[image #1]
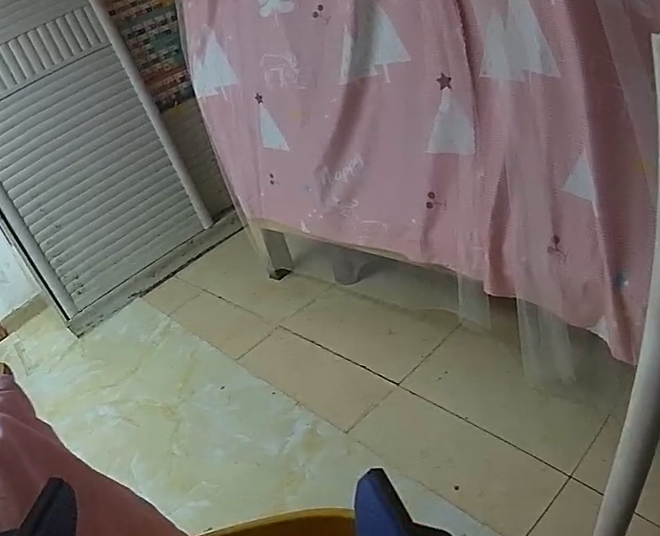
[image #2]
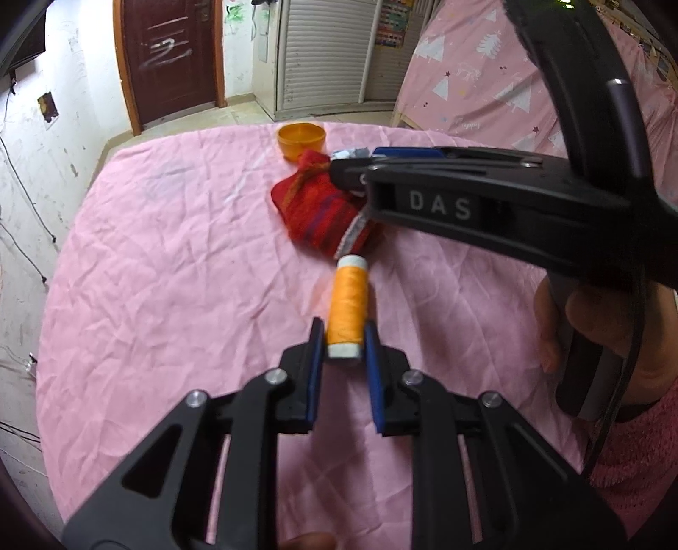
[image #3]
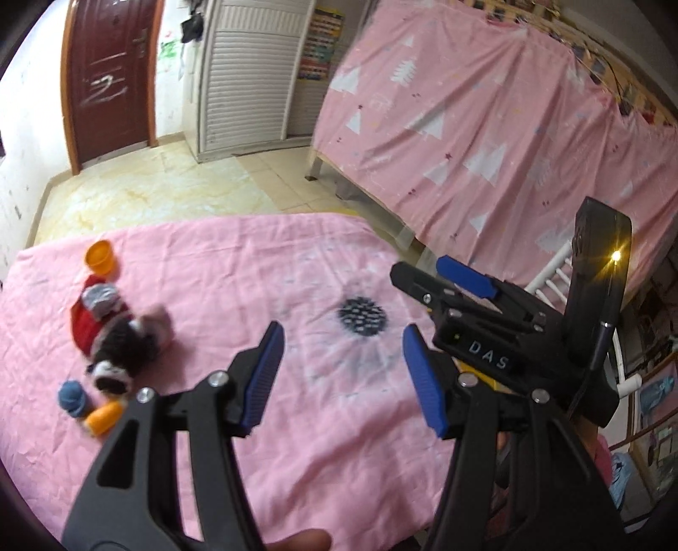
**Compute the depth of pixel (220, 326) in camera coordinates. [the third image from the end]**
Roughly 1.72 meters.

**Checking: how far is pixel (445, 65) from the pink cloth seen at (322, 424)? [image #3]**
Roughly 1.46 meters.

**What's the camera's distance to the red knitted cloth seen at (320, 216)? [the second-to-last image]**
Roughly 0.15 meters.

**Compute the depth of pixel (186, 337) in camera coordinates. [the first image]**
Roughly 1.72 meters.

